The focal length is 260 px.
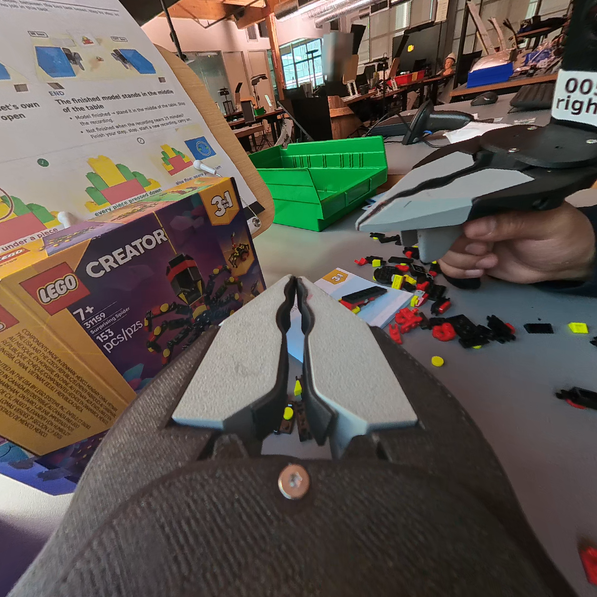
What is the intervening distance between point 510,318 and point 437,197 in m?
0.142

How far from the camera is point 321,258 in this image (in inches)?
14.39

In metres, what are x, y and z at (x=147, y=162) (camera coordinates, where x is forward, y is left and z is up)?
(0.261, 0.154, 0.137)

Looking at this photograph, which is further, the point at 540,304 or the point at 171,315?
the point at 540,304

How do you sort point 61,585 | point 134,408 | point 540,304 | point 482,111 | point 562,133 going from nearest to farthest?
point 61,585 → point 134,408 → point 562,133 → point 540,304 → point 482,111

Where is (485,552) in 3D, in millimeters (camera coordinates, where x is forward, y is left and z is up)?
(41, -30, -41)

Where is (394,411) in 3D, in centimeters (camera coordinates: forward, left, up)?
(6.6, -2.5, -2.9)

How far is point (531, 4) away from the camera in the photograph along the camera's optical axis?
15.289ft

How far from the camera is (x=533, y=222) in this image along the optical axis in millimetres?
180

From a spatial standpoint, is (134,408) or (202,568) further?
(134,408)

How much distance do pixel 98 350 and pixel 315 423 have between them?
0.146 metres

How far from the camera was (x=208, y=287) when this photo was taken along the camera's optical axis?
0.689ft

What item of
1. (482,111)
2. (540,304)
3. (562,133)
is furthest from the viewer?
(482,111)

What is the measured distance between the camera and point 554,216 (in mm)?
180

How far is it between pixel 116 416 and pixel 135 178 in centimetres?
21.4

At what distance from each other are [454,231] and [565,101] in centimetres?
10.7

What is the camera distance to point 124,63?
0.872 ft

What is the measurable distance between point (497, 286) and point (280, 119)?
527.8 cm

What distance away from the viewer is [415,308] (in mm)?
243

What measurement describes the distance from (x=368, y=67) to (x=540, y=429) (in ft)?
15.019

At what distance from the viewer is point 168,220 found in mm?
172

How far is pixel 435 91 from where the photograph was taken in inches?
193.40

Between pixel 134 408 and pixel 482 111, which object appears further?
pixel 482 111
